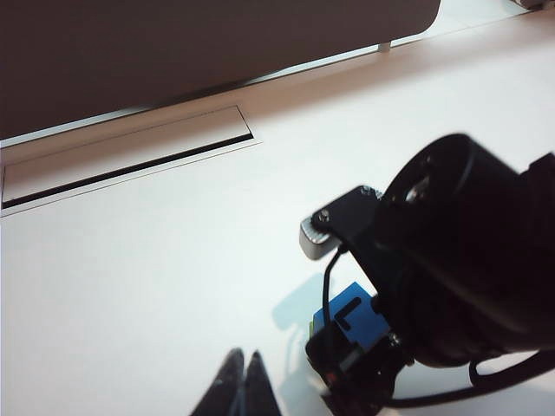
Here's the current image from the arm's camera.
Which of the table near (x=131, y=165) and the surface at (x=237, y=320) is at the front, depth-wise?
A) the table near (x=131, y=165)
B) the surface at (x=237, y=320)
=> B)
